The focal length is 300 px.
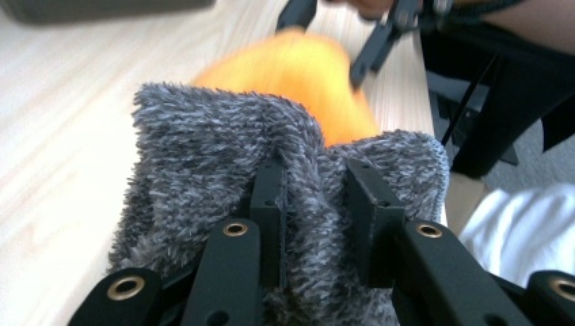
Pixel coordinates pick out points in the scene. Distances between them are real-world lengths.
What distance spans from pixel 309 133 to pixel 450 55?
1313 mm

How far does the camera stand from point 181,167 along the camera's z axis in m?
0.089

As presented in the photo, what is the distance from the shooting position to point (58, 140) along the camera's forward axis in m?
0.200

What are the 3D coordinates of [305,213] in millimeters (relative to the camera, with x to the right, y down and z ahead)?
(5, 15, 86)

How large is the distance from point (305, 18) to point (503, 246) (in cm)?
29.7

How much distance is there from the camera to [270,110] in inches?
3.70

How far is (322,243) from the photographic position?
83 millimetres

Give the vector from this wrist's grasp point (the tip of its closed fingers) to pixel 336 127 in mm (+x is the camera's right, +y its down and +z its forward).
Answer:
(13, -24, 22)

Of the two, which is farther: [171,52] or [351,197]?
[171,52]

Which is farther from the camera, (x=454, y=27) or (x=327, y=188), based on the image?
(x=454, y=27)

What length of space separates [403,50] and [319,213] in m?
0.345

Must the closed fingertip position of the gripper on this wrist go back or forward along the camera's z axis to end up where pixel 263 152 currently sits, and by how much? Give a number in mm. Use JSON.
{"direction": "back", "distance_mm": 19}

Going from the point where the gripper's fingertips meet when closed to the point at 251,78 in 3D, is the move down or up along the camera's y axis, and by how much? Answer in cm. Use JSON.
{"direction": "up", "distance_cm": 4.8}

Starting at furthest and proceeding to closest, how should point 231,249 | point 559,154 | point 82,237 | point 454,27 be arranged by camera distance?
point 559,154
point 454,27
point 82,237
point 231,249

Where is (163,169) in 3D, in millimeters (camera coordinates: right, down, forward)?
(-37, 2, 88)

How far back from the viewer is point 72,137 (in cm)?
20.3

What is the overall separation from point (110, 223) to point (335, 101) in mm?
147

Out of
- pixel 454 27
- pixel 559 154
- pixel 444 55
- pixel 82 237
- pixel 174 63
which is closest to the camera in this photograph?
pixel 82 237

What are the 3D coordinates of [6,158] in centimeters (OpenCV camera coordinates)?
(-17.8, -0.3, 18.5)

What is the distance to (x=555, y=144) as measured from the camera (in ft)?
3.515

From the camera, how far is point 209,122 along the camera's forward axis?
0.088 metres

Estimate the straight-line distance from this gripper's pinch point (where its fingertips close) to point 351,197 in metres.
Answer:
0.027

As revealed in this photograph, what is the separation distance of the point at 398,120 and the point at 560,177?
4.885 feet

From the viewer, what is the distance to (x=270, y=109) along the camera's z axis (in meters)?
0.094

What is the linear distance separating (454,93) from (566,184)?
1184 mm

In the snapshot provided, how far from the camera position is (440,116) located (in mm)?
1360

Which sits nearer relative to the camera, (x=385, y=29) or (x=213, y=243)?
(x=213, y=243)
